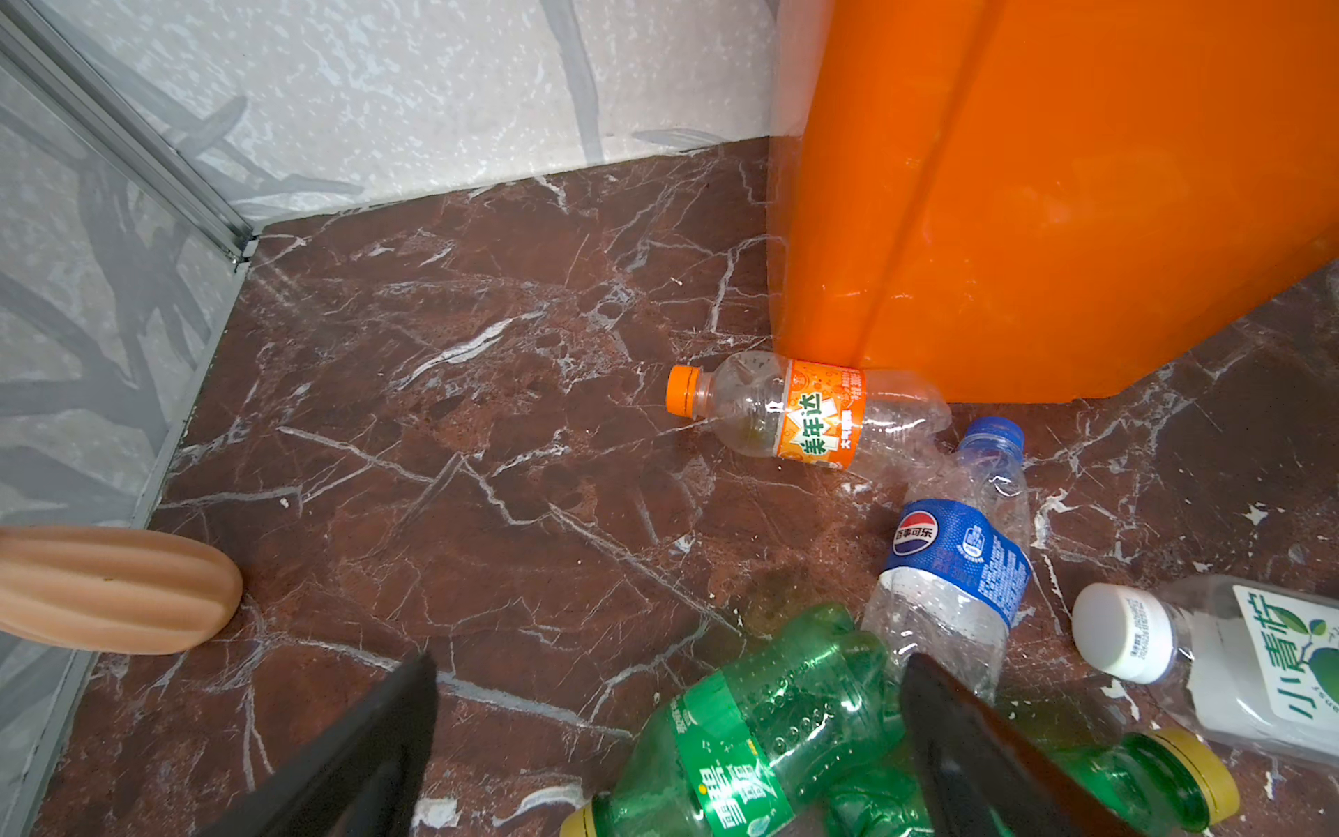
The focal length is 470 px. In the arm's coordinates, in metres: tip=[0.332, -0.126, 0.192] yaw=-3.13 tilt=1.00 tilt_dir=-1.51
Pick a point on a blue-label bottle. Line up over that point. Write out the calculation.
Blue-label bottle: at (956, 552)
Going straight down, the gripper lands at: (685, 703)
Error right in the picture ≈ 0.134 m
Error up in the picture ≈ 0.058 m
Picture right, in the arm's axes = (cos(yaw), sin(yaw)) = (cos(-3.13), sin(-3.13)) = (-1.000, -0.012)
Picture up, in the arm's axes = (-sin(yaw), cos(yaw)) = (0.012, -1.000)
Move = error right × picture right + error up × picture up = 0.134 × (-1.000, -0.012) + 0.058 × (0.012, -1.000) = (-0.133, -0.060) m
New position = tip + move = (0.332, -0.126) + (-0.133, -0.060) = (0.199, -0.186) m
Distance to move = √((-0.133)² + (-0.060)²) = 0.146 m
Lined up to begin with (within 0.02 m)? 0.146 ≥ 0.02, so no
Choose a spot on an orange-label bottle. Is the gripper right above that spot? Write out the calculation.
Orange-label bottle: at (804, 417)
Going straight down, the gripper lands at: (685, 703)
Error right in the picture ≈ 0.070 m
Error up in the picture ≈ 0.128 m
Picture right, in the arm's axes = (cos(yaw), sin(yaw)) = (cos(-3.13), sin(-3.13)) = (-1.000, -0.012)
Picture up, in the arm's axes = (-sin(yaw), cos(yaw)) = (0.012, -1.000)
Move = error right × picture right + error up × picture up = 0.070 × (-1.000, -0.012) + 0.128 × (0.012, -1.000) = (-0.068, -0.129) m
New position = tip + move = (0.332, -0.126) + (-0.068, -0.129) = (0.264, -0.255) m
Distance to move = √((-0.068)² + (-0.129)²) = 0.146 m
Lined up (within 0.02 m)? 0.146 ≥ 0.02, so no
